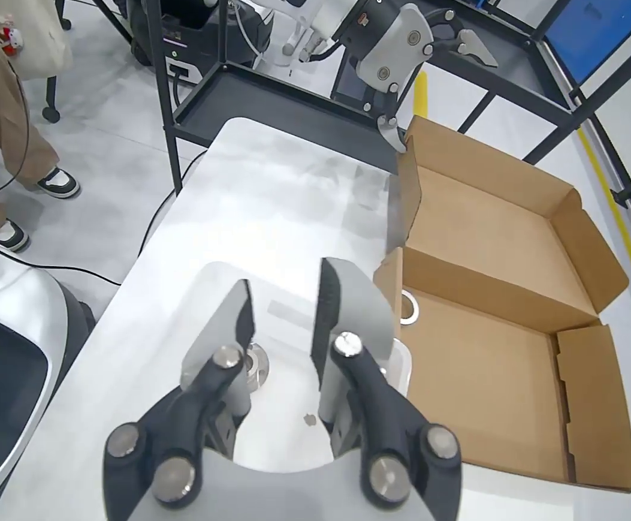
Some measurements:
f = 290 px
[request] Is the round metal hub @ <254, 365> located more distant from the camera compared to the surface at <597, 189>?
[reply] No.
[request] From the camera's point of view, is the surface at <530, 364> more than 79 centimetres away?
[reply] No.
